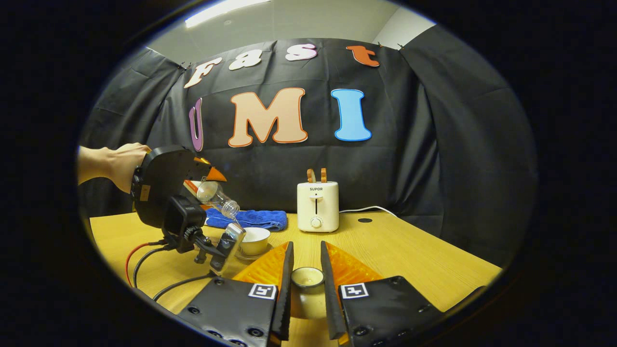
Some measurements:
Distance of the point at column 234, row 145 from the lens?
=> ~667 mm
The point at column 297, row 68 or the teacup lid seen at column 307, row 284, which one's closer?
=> the teacup lid seen at column 307, row 284
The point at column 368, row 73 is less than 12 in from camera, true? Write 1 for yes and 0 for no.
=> 0
